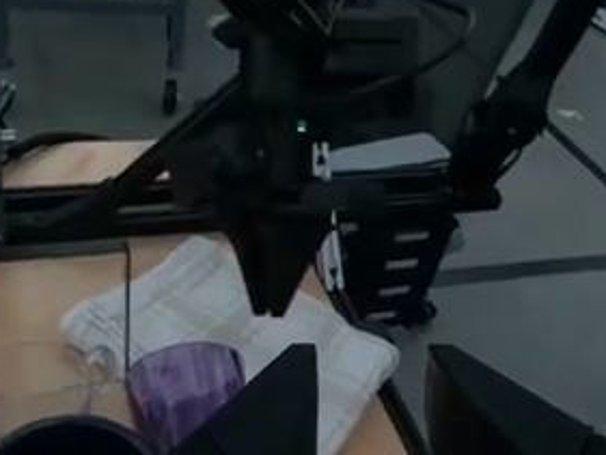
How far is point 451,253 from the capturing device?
224.6 centimetres

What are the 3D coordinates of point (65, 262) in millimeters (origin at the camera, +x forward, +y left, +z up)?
(694, 234, -35)

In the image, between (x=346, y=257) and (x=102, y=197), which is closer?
(x=102, y=197)

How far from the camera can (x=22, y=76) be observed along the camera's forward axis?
2.632 m

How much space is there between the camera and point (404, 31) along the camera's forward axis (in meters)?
0.505

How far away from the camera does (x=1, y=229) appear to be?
0.680m

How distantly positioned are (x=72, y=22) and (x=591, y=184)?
2.281m

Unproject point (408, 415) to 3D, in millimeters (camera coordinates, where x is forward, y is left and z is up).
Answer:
(608, -93, -166)

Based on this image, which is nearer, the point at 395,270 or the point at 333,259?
the point at 333,259

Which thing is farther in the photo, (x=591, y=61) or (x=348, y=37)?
(x=591, y=61)

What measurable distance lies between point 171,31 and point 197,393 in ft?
7.358

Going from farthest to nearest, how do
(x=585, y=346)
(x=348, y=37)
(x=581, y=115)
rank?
(x=581, y=115) > (x=585, y=346) > (x=348, y=37)

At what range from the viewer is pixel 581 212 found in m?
2.599

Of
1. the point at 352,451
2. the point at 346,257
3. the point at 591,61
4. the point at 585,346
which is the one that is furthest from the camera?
the point at 591,61

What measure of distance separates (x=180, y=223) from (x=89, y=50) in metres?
2.355

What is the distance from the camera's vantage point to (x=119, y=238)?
28.89 inches

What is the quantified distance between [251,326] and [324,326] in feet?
0.220

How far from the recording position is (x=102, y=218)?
2.372 ft

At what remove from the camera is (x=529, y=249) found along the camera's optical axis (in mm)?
2347

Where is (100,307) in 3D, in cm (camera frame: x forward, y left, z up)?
(61.8, 17.9, -7.1)

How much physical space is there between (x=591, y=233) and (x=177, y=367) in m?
2.266

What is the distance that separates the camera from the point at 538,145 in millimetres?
2972

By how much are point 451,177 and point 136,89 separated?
2.048m
